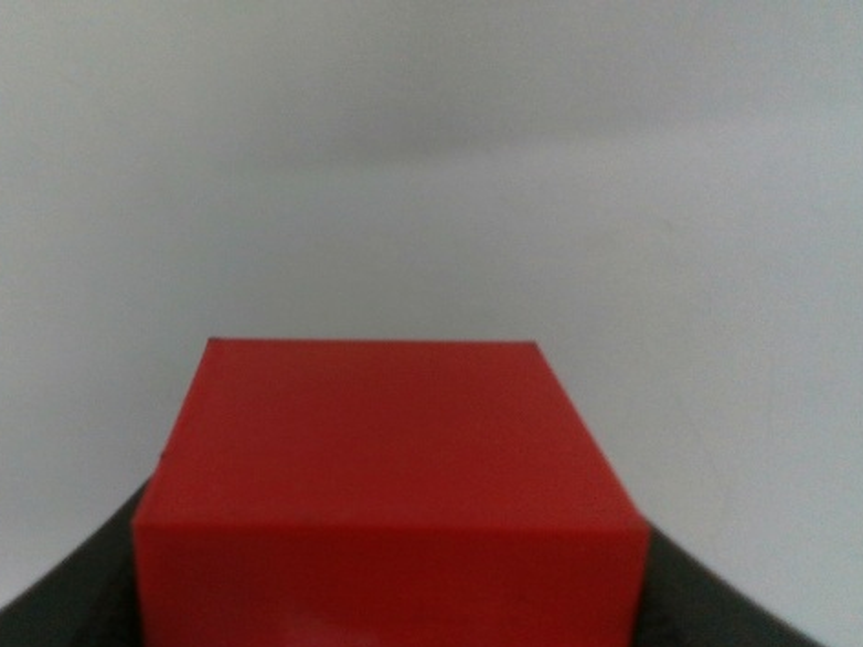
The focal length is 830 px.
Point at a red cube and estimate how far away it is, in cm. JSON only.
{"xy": [388, 494], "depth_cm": 9.3}
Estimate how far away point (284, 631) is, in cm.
8.9
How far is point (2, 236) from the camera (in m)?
0.201
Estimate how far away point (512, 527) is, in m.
0.088
